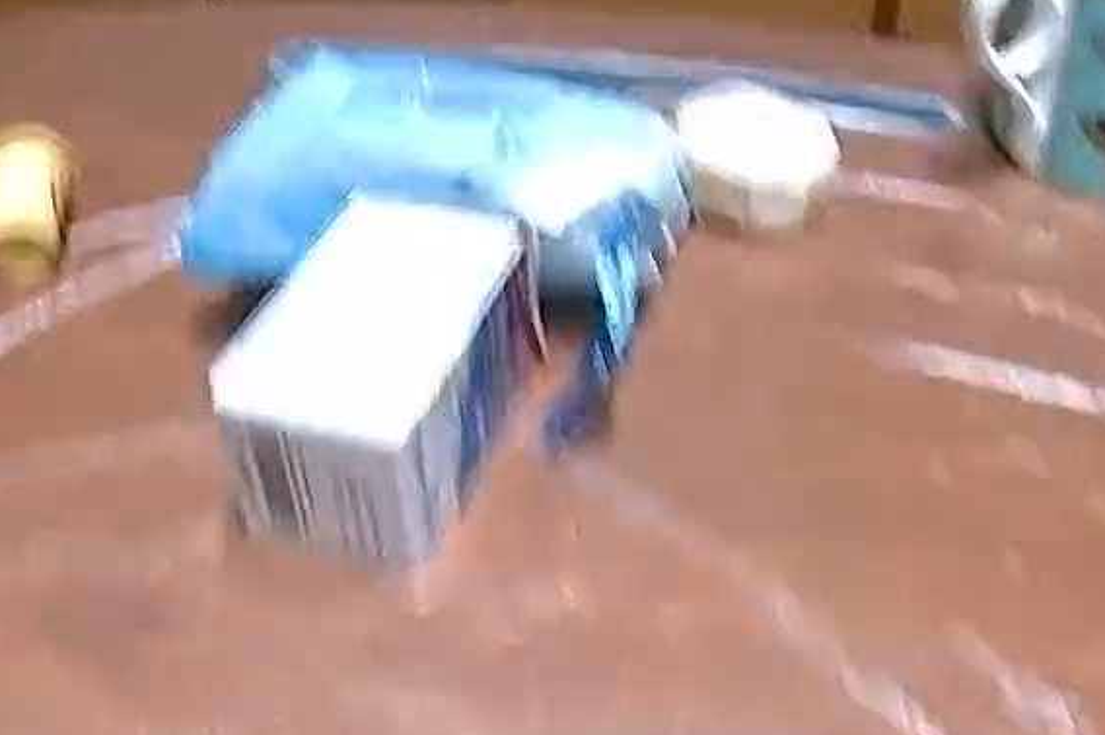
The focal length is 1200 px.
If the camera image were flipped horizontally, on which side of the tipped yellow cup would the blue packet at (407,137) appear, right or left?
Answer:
left
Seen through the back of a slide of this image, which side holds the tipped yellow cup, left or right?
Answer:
right
